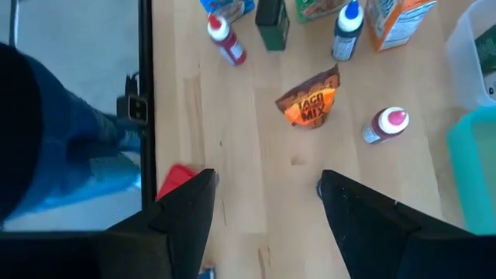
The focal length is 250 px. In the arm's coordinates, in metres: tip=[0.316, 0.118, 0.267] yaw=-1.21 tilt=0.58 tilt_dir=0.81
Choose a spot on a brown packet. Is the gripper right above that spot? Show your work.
Brown packet: pixel (305, 104)
Where the gripper would land: (305, 178)
Gap right in the picture ~ 0.007 m
Gap up in the picture ~ 0.092 m
Picture right, in the arm's axes = (cos(yaw), sin(yaw)) = (cos(-1.21), sin(-1.21)) = (0.353, -0.936)
Picture up, in the arm's axes = (-sin(yaw), cos(yaw)) = (0.936, 0.353)
Move = gap right * picture right + gap up * picture up = 0.007 * (0.353, -0.936) + 0.092 * (0.936, 0.353) = (0.089, 0.026) m
Goal = tip + move = (0.316, 0.118) + (0.089, 0.026) = (0.405, 0.144) m
Length of the move = sqrt(0.089**2 + 0.026**2) = 0.093 m
Lined up (within 0.02 m)? 0.093 >= 0.02, so no
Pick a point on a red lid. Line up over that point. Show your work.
Red lid: pixel (214, 22)
Where the gripper would land: (305, 178)
Gap right in the picture ~ -0.105 m
Gap up in the picture ~ 0.204 m
Picture right, in the arm's axes = (cos(yaw), sin(yaw)) = (cos(-1.21), sin(-1.21)) = (0.353, -0.936)
Picture up, in the arm's axes = (-sin(yaw), cos(yaw)) = (0.936, 0.353)
Move = gap right * picture right + gap up * picture up = -0.105 * (0.353, -0.936) + 0.204 * (0.936, 0.353) = (0.154, 0.170) m
Goal = tip + move = (0.316, 0.118) + (0.154, 0.170) = (0.470, 0.288) m
Length of the move = sqrt(0.154**2 + 0.170**2) = 0.229 m
Lined up before the move (within 0.02 m)? 0.229 >= 0.02, so no
